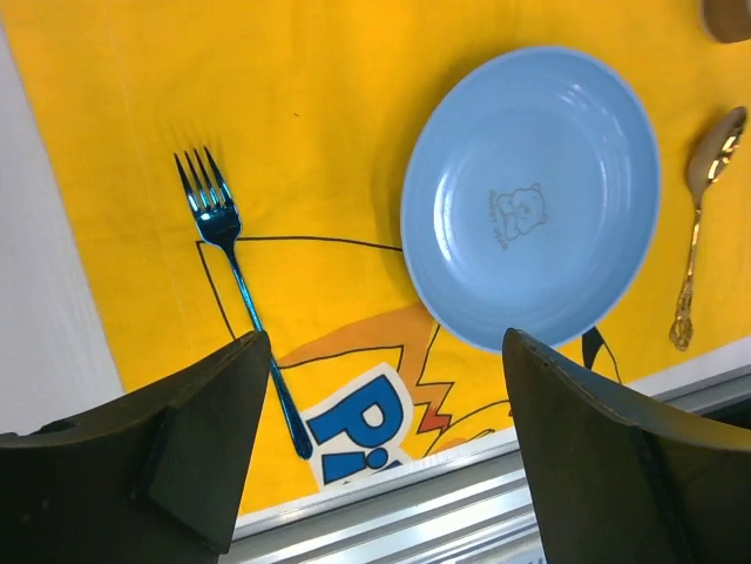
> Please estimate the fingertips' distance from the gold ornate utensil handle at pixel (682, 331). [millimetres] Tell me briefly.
372mm in a straight line.
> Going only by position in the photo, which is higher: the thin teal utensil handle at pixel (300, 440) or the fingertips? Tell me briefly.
In the photo, the fingertips appear higher than the thin teal utensil handle at pixel (300, 440).
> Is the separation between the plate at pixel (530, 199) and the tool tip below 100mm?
Nope.
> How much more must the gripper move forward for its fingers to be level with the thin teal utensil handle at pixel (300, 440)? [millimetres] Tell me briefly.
Approx. 37mm.
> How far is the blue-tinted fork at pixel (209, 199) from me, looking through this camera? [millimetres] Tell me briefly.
Approximately 257mm.
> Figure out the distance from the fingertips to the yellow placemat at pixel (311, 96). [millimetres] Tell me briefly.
Approximately 174mm.
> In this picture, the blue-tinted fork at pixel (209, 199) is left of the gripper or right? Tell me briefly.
Left, I think.
